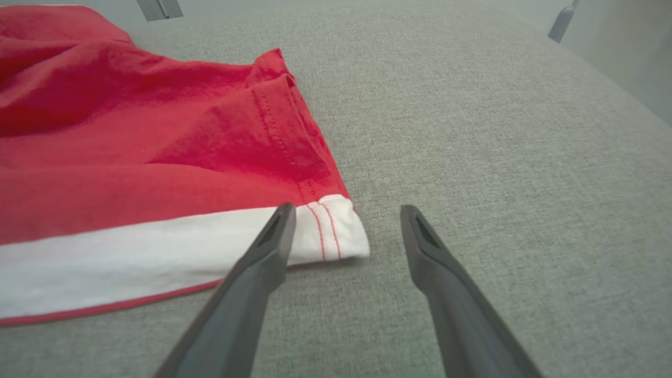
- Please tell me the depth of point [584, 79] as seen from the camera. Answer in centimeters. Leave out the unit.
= 19.4
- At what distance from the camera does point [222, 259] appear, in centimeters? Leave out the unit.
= 10.0
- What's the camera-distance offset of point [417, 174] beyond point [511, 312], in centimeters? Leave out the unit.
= 3.9
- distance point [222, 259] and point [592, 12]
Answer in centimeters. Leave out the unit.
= 105.4
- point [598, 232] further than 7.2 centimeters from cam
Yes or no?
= Yes.
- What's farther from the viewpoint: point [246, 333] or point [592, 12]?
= point [592, 12]
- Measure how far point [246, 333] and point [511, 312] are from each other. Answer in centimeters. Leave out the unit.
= 9.2
